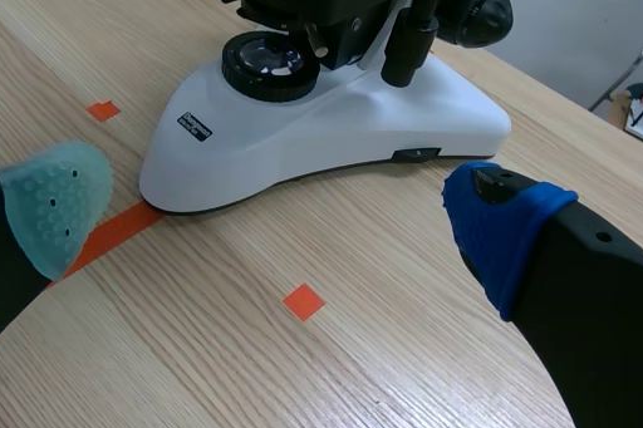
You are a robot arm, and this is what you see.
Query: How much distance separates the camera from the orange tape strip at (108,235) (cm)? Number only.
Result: 30.9
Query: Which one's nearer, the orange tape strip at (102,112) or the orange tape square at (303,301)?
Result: orange tape square
